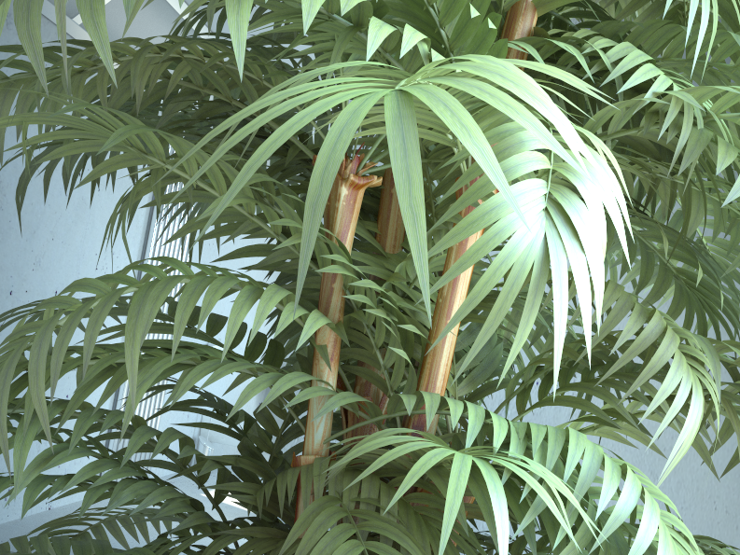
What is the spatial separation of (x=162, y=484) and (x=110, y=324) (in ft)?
4.17

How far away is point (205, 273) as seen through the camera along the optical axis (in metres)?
0.73

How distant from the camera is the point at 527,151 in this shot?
44 cm

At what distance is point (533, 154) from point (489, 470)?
18 centimetres

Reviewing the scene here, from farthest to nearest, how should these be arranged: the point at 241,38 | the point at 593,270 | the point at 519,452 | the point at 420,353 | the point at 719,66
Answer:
1. the point at 719,66
2. the point at 420,353
3. the point at 519,452
4. the point at 241,38
5. the point at 593,270

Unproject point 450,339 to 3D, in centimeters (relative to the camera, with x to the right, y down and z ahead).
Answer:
(7, 5, 70)

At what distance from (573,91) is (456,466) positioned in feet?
1.40

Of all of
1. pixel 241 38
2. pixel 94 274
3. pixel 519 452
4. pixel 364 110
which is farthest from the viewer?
pixel 94 274

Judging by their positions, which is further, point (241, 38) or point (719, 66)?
point (719, 66)

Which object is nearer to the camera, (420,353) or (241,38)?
(241,38)

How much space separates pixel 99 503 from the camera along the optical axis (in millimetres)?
1920

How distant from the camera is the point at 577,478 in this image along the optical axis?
0.64m

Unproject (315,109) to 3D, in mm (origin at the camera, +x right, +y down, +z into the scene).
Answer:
(-19, -58, 289)

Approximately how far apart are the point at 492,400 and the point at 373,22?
1.34 meters

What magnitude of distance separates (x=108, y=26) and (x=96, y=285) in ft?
5.22

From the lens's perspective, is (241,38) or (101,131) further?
(101,131)

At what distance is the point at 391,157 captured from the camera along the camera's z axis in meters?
0.27

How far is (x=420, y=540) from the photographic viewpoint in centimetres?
61

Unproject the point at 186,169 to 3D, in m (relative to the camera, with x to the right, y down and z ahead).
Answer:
(-0.15, -0.09, 0.69)

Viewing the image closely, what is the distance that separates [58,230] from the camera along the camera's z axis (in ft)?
6.61

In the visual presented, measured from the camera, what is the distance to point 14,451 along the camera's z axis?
25.1 inches

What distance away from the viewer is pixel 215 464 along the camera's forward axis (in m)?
0.74

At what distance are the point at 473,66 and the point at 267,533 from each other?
0.52 m
